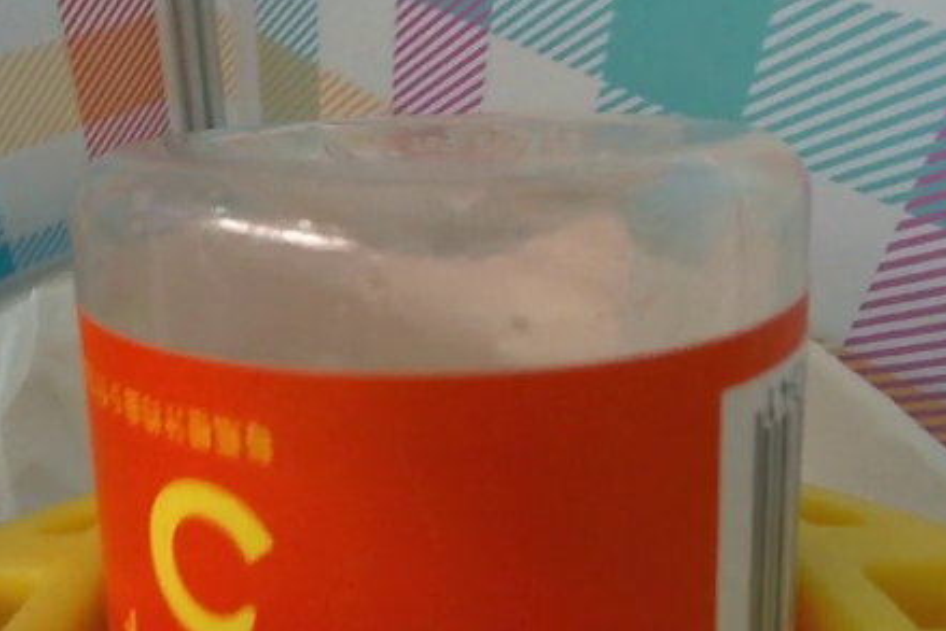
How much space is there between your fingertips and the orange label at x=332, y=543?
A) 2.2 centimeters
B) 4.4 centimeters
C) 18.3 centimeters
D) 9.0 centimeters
B
